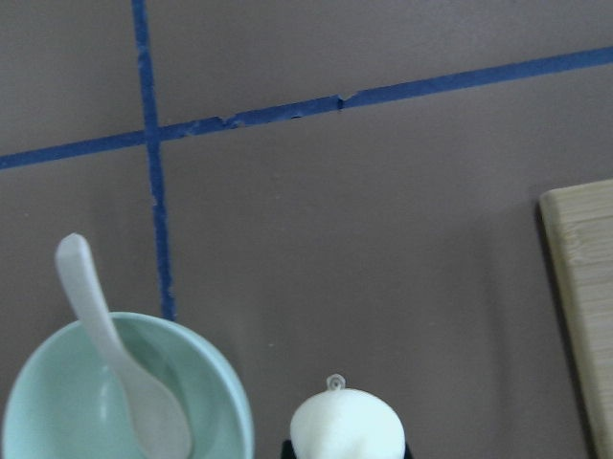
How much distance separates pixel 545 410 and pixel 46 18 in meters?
0.414

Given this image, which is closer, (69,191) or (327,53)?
(327,53)

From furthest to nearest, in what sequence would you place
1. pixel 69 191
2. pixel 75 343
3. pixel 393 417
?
pixel 69 191 > pixel 75 343 > pixel 393 417

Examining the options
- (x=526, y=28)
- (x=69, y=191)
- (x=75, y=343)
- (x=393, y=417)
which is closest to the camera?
(x=393, y=417)

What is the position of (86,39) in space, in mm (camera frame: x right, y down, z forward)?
(-155, -133, 310)

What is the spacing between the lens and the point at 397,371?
26.0 centimetres

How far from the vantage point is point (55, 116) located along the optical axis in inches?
12.19

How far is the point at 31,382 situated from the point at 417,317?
218 millimetres

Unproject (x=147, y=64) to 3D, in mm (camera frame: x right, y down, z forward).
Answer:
(-109, -112, 301)

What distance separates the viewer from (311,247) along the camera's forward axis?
273mm

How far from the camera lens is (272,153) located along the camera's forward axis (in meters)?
0.282

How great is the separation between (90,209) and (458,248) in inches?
9.44

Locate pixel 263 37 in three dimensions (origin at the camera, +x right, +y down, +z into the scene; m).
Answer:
(-0.029, -0.124, 0.289)

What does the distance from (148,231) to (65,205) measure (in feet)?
0.213

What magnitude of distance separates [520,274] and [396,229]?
2.93 inches

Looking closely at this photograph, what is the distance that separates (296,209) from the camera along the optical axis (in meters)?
0.277

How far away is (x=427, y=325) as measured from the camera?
25.9cm

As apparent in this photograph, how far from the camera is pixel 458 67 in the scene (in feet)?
0.879

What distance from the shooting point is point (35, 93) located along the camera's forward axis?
12.35 inches

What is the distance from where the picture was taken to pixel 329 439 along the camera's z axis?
13.5cm

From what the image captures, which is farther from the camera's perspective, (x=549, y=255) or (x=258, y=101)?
(x=258, y=101)

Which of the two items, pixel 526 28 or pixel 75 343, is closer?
pixel 75 343

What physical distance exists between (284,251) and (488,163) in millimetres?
133
